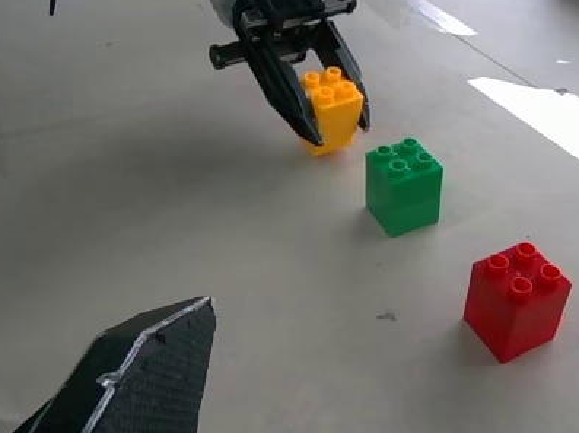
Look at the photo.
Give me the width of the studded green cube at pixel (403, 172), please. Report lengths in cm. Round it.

4cm

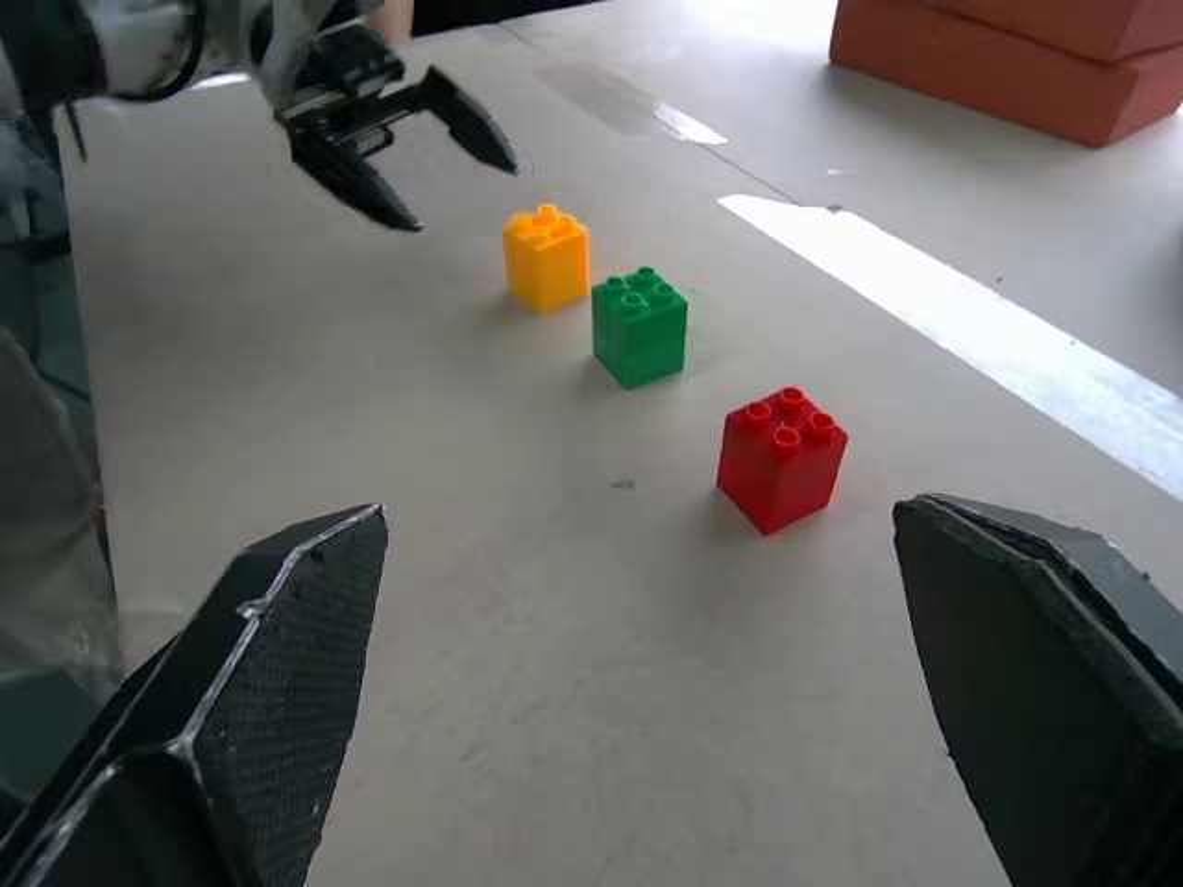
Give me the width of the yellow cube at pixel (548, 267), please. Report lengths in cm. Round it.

4cm

